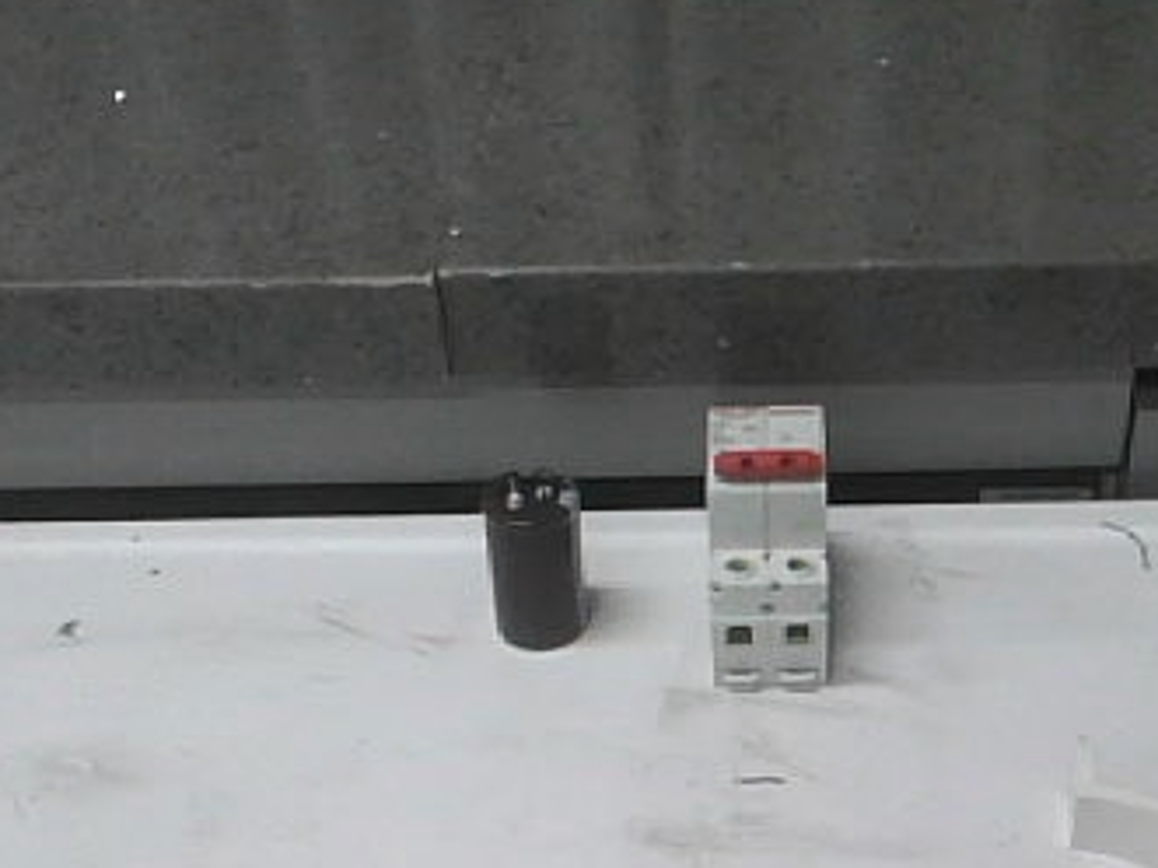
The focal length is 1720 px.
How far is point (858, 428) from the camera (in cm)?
59.1
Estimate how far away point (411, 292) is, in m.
0.55
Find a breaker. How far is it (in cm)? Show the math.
Pixel: (767, 449)
Endpoints: (764, 406), (773, 682)
Apparent size = sqrt((773 - 764)^2 + (682 - 406)^2) = 276 px
True size: about 8.4 cm
Depth = focal length * true size / apparent size = 1720 * 8.4 / 276 = 52.3 cm
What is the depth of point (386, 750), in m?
0.51
